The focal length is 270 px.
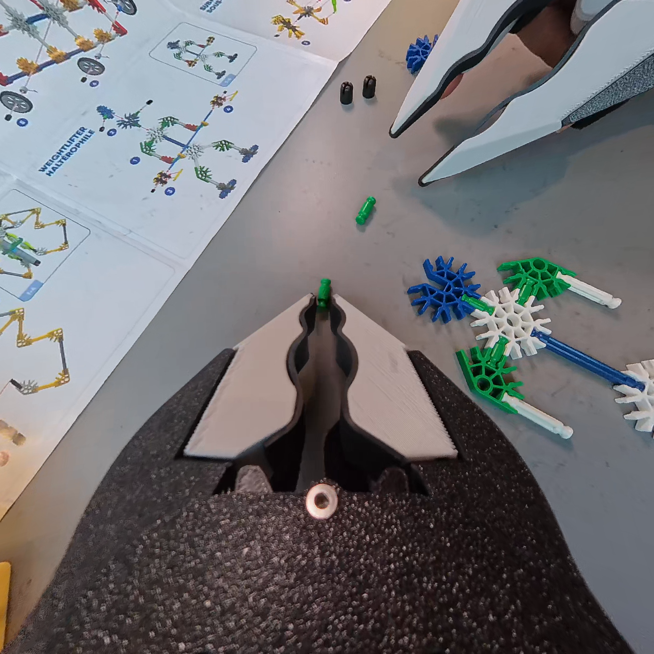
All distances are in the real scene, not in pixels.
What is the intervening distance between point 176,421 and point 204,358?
0.272ft

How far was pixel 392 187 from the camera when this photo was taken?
17.6 cm

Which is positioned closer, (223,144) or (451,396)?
(451,396)

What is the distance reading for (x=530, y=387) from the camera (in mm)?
139

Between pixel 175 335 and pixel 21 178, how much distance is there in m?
0.161

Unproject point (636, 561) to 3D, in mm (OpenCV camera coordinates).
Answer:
(133, 101, 118)

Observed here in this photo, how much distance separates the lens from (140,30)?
0.714 feet

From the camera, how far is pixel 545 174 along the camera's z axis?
174 mm

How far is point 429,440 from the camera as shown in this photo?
67 mm

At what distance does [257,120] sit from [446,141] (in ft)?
0.431

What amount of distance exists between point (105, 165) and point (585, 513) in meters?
0.335

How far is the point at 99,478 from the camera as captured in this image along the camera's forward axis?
133 mm

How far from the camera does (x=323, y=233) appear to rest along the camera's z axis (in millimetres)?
168

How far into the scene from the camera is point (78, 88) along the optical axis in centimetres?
20.2

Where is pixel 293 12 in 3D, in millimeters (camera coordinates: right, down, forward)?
(-27, -257, 224)

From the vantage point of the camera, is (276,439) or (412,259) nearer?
(276,439)

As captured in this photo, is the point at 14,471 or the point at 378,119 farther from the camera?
the point at 378,119

